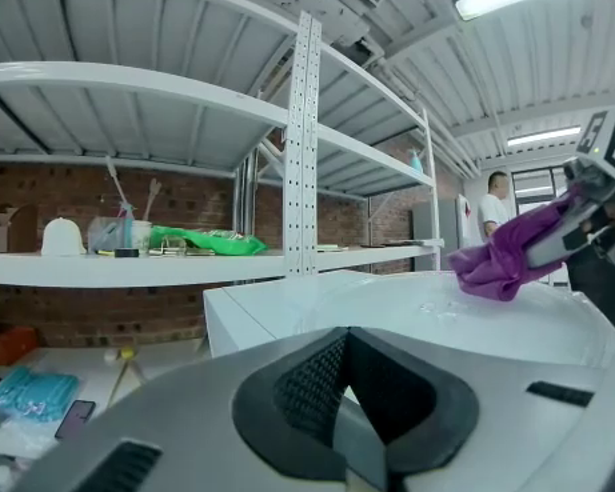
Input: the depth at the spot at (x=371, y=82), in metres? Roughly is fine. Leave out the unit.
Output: 0.75
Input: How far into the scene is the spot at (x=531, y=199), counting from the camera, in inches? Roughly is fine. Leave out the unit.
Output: 107
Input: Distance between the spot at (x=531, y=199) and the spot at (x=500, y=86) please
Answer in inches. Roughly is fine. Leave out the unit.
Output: 123
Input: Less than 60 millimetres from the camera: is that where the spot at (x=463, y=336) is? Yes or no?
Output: no
